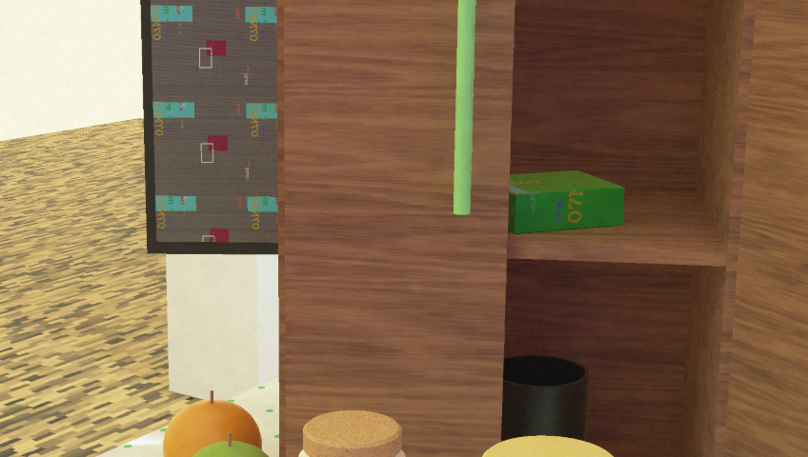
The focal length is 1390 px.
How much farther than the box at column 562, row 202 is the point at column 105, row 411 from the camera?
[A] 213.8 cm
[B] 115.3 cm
[A]
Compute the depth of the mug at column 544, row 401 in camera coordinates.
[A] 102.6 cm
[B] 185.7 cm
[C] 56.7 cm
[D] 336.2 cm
[A]
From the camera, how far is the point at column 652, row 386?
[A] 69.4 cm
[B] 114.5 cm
[B]
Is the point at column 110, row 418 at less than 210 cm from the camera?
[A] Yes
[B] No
[B]
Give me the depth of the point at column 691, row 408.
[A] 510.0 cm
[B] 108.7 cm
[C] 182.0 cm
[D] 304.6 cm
[B]
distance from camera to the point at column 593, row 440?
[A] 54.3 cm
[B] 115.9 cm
[B]
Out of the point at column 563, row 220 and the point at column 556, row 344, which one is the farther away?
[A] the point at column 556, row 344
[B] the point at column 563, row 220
[A]
